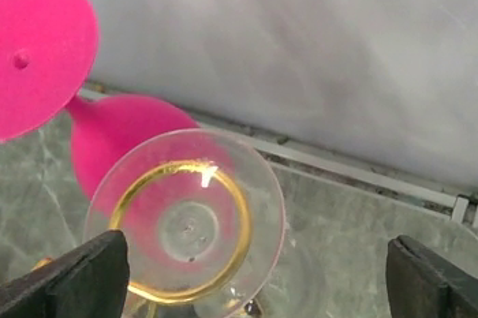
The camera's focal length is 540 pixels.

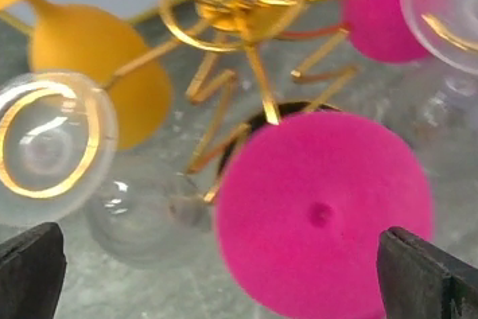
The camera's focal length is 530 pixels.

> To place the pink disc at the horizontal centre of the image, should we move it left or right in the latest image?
left
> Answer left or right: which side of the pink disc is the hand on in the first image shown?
right
